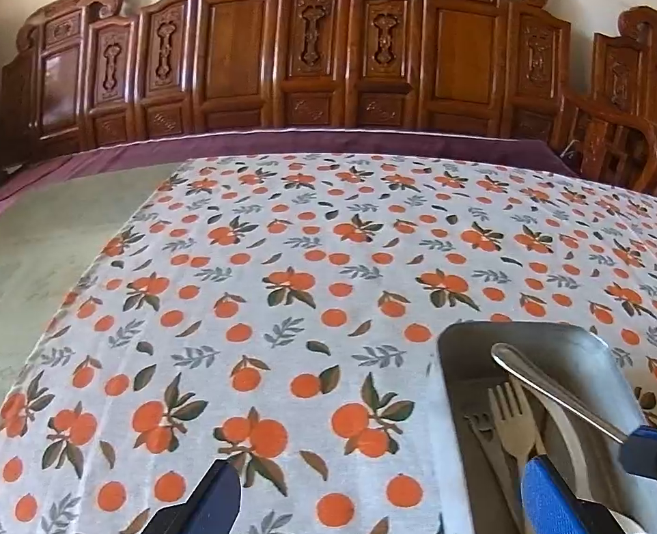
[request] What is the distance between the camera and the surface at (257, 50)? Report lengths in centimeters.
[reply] 121.4cm
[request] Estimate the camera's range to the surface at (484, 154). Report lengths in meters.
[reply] 1.060m
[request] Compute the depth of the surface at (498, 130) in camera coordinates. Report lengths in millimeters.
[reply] 1231mm
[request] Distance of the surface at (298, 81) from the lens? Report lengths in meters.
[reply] 1.238m
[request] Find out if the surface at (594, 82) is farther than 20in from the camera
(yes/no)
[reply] yes
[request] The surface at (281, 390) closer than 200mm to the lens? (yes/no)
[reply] no
